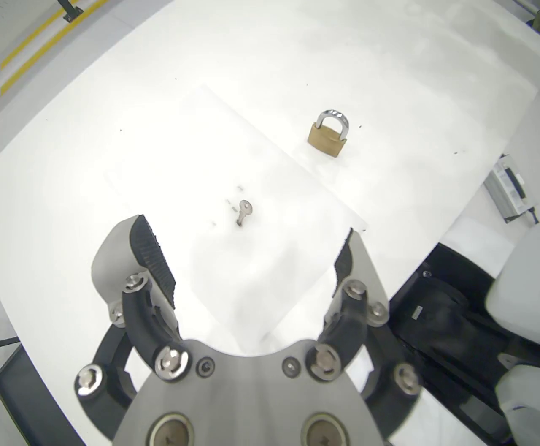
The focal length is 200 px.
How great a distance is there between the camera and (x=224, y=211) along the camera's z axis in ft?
0.848

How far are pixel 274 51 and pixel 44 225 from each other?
43.3 centimetres

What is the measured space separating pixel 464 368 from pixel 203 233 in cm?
68.1

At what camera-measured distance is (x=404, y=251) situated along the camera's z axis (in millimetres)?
234

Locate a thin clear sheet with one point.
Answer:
(270,270)

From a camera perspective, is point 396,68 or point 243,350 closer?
point 243,350

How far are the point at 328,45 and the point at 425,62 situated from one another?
15.3cm

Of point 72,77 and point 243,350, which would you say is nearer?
point 243,350

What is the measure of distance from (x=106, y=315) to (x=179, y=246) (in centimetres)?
12.5

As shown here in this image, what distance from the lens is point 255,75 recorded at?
297 millimetres

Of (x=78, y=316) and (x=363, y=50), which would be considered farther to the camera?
(x=363, y=50)

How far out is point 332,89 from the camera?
28.4 cm

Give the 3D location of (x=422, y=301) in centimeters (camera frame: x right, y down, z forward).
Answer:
(47.9, 21.8, 55.3)

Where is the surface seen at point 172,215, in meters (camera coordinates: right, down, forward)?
(-0.108, -0.013, 0.263)

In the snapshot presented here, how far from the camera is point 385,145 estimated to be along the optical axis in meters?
0.262

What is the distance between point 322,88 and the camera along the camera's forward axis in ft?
0.936

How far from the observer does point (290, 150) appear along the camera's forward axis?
0.269 m

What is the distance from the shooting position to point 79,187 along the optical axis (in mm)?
281
